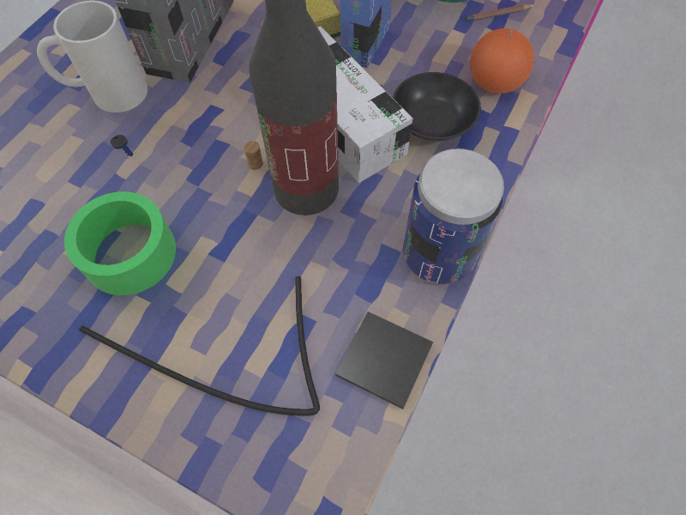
Quick sanity check: the key near (121, 143) more than 40 cm out from the camera? -> Yes
How much is the distance from the key near (121, 143) to the point at (413, 132), in cm? -> 35.6 cm
Distance of the mug near (97, 56) from the lens, in cm? -> 61.7 cm
